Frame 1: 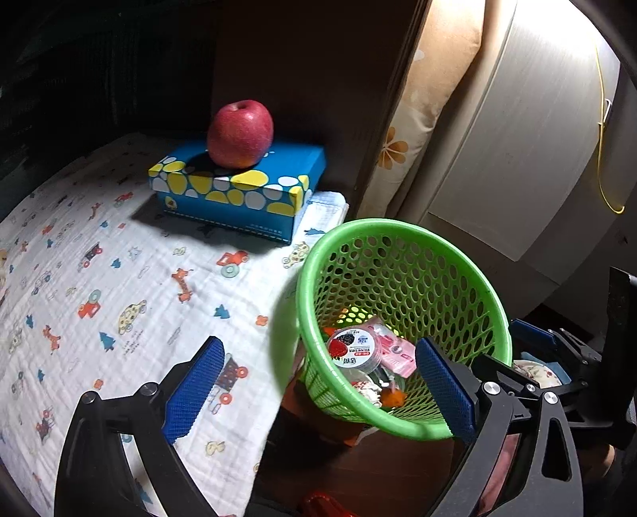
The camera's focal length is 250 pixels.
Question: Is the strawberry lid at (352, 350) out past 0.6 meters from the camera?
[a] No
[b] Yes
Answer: [a] No

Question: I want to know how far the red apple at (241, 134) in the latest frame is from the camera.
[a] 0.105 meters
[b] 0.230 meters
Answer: [b] 0.230 meters

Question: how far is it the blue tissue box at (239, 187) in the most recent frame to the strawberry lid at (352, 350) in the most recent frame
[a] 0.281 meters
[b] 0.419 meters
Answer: [a] 0.281 meters

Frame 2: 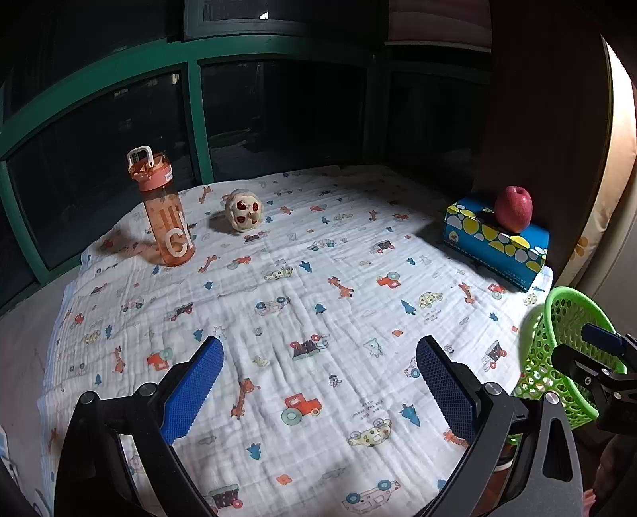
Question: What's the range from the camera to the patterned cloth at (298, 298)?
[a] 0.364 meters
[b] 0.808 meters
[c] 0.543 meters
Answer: [a] 0.364 meters

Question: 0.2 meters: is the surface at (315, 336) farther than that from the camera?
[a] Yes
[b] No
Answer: [a] Yes

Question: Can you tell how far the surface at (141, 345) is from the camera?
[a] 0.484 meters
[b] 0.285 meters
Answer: [b] 0.285 meters

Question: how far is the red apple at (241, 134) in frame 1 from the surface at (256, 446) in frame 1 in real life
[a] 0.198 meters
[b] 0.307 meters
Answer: [b] 0.307 meters

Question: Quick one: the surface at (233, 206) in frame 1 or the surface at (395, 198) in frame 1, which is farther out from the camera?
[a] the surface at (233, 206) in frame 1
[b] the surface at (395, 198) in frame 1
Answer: [b] the surface at (395, 198) in frame 1

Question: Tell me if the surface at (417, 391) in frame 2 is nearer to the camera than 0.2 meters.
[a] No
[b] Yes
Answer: [a] No

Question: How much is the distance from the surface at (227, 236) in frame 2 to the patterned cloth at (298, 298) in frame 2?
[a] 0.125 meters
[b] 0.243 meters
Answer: [b] 0.243 meters

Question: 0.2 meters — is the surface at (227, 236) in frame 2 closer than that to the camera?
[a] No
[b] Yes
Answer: [a] No

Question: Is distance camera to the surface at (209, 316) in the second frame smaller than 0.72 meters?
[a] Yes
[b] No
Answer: [a] Yes

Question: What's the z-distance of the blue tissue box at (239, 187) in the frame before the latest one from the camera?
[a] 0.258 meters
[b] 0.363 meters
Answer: [a] 0.258 meters

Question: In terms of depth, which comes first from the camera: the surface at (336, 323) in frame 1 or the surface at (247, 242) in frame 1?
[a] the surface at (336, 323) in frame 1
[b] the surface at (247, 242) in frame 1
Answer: [b] the surface at (247, 242) in frame 1

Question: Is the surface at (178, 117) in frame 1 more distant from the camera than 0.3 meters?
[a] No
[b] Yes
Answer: [b] Yes

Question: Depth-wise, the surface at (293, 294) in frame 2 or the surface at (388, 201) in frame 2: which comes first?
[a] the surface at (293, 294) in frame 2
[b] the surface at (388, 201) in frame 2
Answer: [a] the surface at (293, 294) in frame 2

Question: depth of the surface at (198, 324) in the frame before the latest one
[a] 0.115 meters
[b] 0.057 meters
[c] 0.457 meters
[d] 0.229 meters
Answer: [d] 0.229 meters

